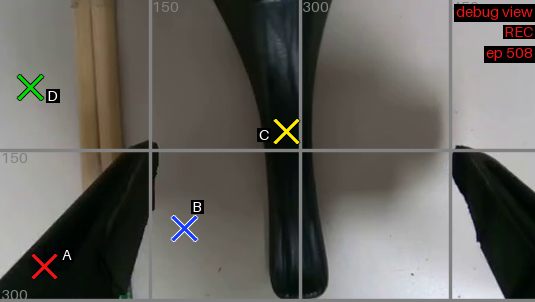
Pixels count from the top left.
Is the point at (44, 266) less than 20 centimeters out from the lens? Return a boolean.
true

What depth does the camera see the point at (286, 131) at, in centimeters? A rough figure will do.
Measured from the camera, the point at (286, 131) is 13 centimeters away.

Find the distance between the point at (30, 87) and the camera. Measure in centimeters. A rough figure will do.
The range from the camera to the point at (30, 87) is 14 centimeters.

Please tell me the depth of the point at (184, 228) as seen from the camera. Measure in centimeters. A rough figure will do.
In camera coordinates, the point at (184, 228) has a depth of 15 centimeters.

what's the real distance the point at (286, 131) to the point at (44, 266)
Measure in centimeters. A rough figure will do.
Taking depth into account, the point at (286, 131) and the point at (44, 266) are 8 centimeters apart.

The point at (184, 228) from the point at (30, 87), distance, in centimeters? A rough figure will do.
As the crow flies, the point at (184, 228) to the point at (30, 87) is 7 centimeters.

